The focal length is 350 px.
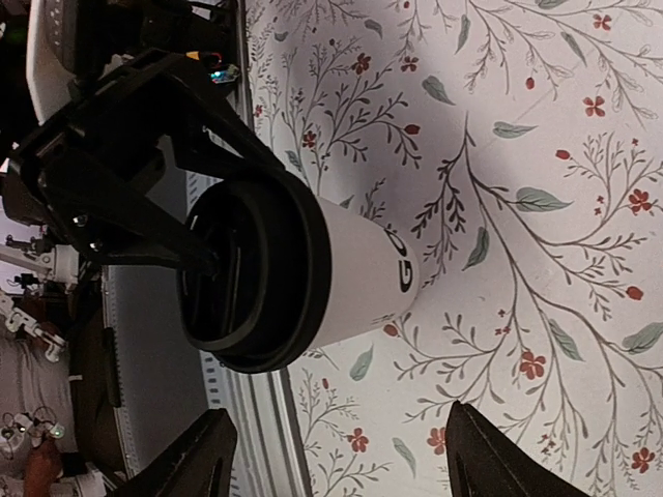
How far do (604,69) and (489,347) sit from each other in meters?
0.175

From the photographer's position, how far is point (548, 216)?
0.164 m

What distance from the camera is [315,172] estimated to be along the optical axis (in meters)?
0.277

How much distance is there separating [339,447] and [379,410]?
0.166ft

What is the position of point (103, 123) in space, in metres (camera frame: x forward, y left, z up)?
(0.124, 0.099, 0.053)

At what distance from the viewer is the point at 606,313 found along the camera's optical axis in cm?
13.9

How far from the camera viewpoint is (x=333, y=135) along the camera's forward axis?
270 mm

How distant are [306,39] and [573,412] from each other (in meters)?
0.368

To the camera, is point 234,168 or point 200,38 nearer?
point 234,168

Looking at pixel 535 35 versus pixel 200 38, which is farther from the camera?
pixel 200 38

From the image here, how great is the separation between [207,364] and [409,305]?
0.248 meters

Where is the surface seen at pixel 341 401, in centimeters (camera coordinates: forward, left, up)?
(23.7, -0.6, -11.1)

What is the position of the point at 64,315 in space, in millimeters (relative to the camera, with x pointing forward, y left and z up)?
(852, 822, -212)

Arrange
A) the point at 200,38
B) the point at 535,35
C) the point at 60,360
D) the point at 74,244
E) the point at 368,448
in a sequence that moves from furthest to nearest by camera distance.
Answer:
1. the point at 60,360
2. the point at 200,38
3. the point at 368,448
4. the point at 535,35
5. the point at 74,244

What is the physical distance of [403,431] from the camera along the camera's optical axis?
203mm

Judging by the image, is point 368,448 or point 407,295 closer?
point 407,295

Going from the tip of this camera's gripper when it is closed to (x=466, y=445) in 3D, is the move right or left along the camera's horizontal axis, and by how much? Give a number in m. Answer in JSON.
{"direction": "right", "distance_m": 0.033}

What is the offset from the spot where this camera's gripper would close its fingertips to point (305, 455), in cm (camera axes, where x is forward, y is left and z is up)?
(16.0, 2.4, -11.8)

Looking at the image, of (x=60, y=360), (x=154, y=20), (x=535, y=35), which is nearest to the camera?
(x=535, y=35)

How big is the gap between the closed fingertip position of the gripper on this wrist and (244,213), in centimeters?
8.0

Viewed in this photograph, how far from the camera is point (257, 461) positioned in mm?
288

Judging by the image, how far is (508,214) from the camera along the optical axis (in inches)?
7.06

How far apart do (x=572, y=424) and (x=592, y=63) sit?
0.201 m

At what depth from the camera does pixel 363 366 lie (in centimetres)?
23.0

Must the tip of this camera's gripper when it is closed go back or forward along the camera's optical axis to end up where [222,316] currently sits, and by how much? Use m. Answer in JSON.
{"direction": "forward", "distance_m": 0.036}

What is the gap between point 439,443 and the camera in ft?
0.612
